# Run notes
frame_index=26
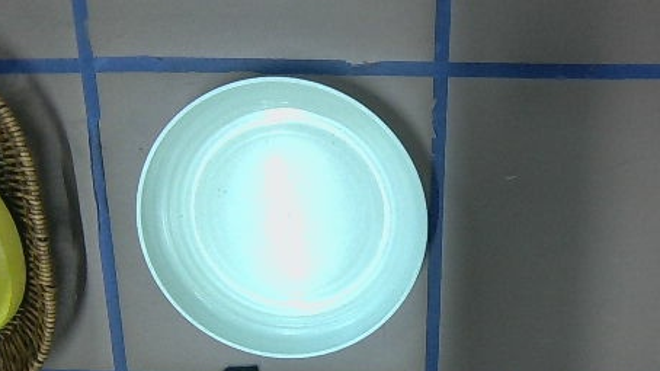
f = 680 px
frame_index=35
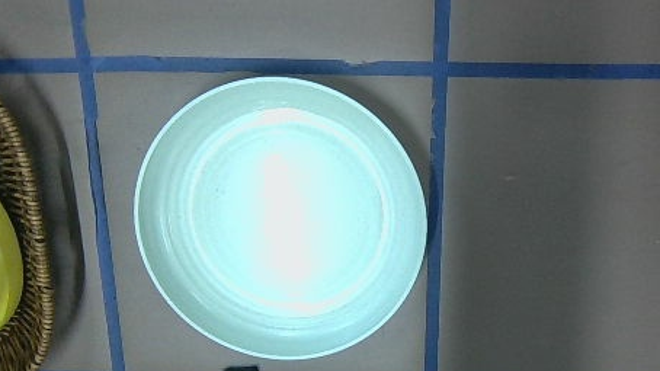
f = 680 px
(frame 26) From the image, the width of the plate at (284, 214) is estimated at 196 mm.
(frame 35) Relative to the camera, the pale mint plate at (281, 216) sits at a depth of 474 mm.
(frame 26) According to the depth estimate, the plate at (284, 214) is 476 mm from the camera.
